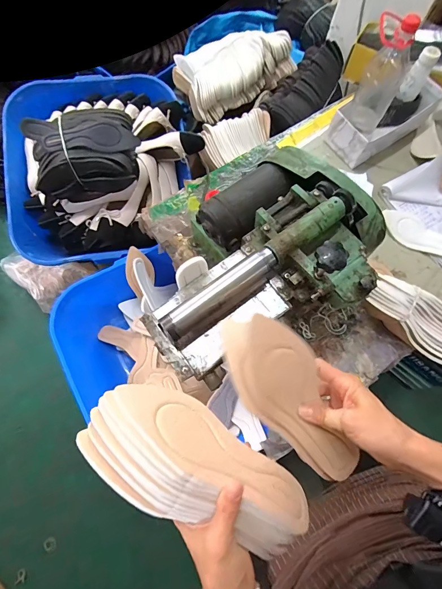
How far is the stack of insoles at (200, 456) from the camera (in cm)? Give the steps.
Edge pixels: (98, 402), (289, 544)
True size ≈ 23.5 cm
Apparent size = sqrt((289 - 98)^2 + (544 - 402)^2) = 238 px
Focal length ≈ 320 px
Depth = focal length * true size / apparent size = 320 * 23.5 / 238 = 31.6 cm
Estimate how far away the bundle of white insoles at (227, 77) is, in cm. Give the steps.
Edge pixels: (177, 87), (292, 41)
True size ≈ 43.9 cm
Apparent size = sqrt((292 - 177)^2 + (87 - 41)^2) = 124 px
Depth = focal length * true size / apparent size = 320 * 43.9 / 124 = 113.3 cm
